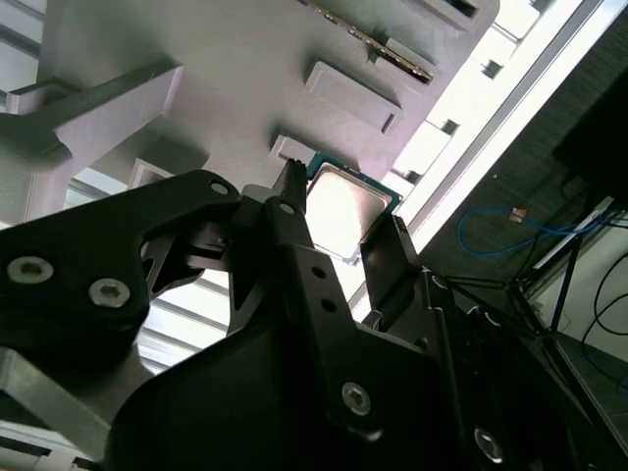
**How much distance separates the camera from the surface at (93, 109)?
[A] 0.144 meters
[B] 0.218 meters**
A

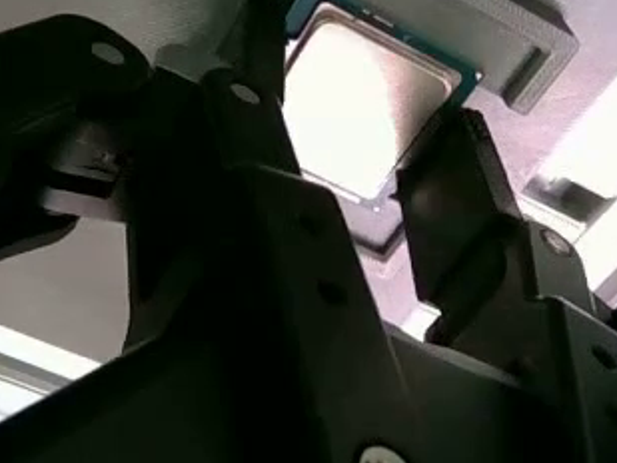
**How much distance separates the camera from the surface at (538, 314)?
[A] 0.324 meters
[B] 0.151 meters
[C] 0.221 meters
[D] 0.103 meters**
D

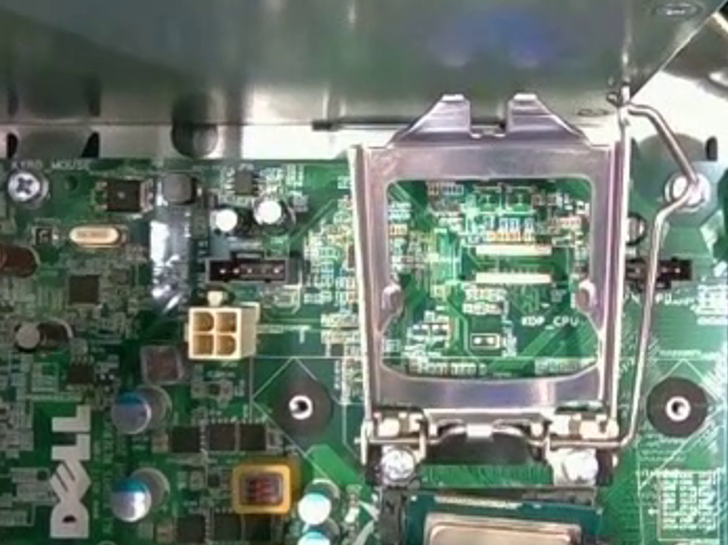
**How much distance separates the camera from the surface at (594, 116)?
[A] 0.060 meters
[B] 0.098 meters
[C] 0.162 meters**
C

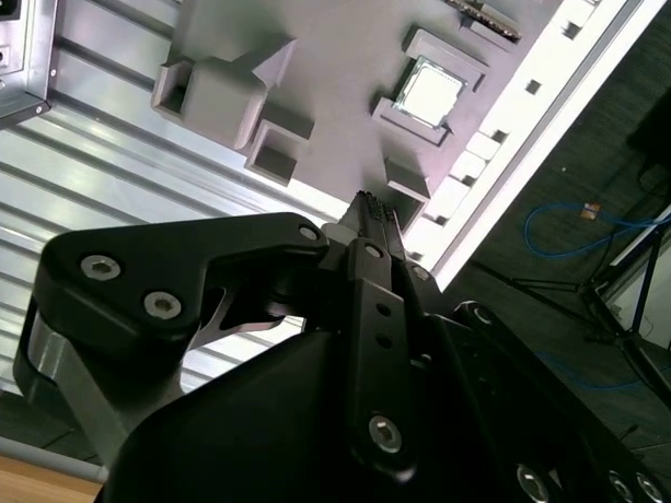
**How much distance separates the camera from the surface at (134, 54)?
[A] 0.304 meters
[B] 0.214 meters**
A

